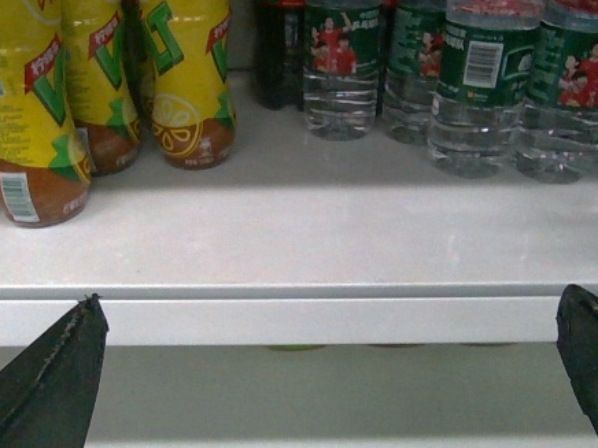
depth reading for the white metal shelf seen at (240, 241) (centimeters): 35.7
